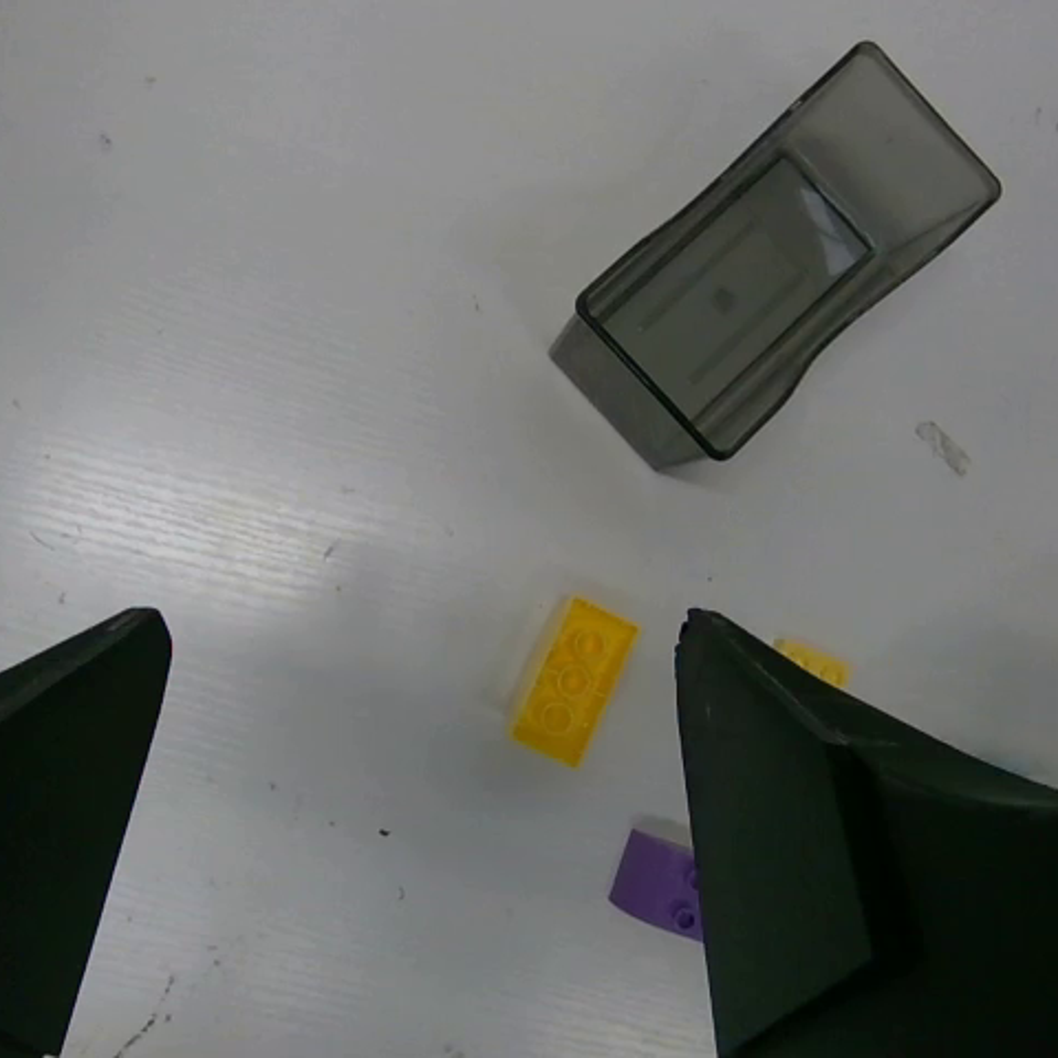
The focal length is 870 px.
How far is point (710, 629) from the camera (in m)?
0.125
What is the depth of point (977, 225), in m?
0.394
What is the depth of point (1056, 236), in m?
0.398
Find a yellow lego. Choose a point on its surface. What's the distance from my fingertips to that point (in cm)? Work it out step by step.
Where the fingertips would meet: pixel (394, 634), depth ~ 14.9 cm
Yellow lego: pixel (569, 684), depth ~ 34.3 cm
Forward = object depth - fingertip depth = 34.3 - 14.9 = 19.4 cm
Right of the fingertips ~ 6.1 cm
Down from the fingertips ~ 4.2 cm
Total distance = sqrt(forward**2 + right**2 + down**2) = sqrt(19.4**2 + 6.1**2 + 4.2**2) = 20.8 cm
